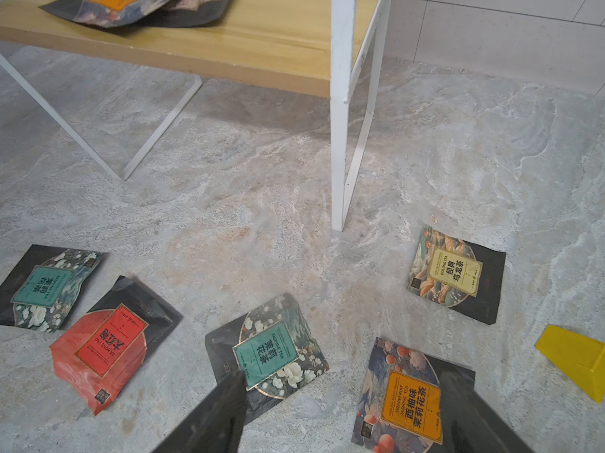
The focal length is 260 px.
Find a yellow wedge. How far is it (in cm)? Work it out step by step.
Pixel: (576, 361)
Edges: (565, 374), (596, 340)
Span in pixels = √((596 − 565)² + (374 − 340)²) = 46 px
True span ≈ 3.7 cm
Distance from the camera = focal length × true span ÷ span in pixels = 260 × 3.7 ÷ 46 = 20.9 cm
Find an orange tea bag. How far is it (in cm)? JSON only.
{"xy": [412, 398], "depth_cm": 22.1}
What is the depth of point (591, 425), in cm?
21.4
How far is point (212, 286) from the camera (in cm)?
27.0
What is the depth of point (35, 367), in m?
0.23
